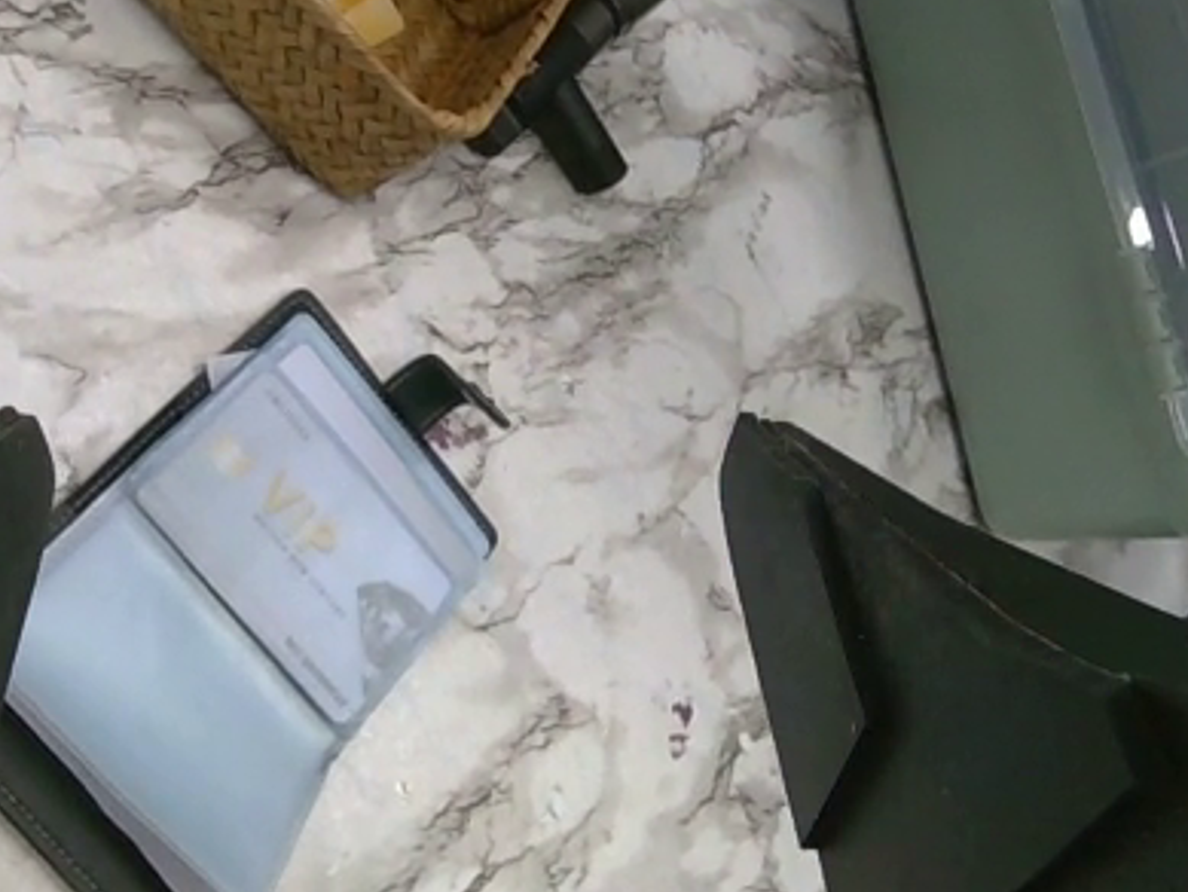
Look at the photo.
The card holder @ column 38, row 792 lies, in relation to the pale grey credit card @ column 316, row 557, on the left side of it in the image.
Vertical direction in the photo, the pale grey credit card to the card holder @ column 38, row 792: down.
